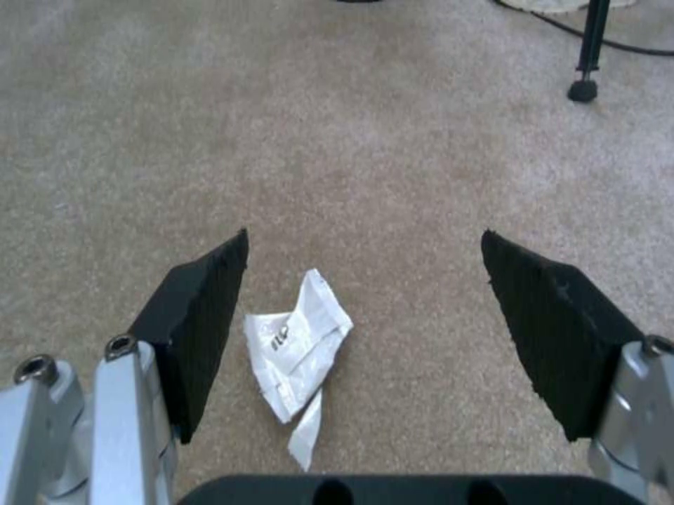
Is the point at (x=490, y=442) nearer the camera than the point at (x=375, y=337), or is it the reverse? the point at (x=490, y=442)
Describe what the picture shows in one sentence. A gripper with two black fingers is held over a beige carpet where a crumpled white wrapper lies, with a thin black leg and a dark cable near the top right.
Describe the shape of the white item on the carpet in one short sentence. It is an irregular, crumpled shape with a narrow strip sticking out at the bottom.
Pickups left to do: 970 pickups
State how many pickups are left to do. 970 pickups
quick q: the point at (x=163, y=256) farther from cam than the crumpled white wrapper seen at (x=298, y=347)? yes
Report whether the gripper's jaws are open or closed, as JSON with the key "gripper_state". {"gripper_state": "open"}
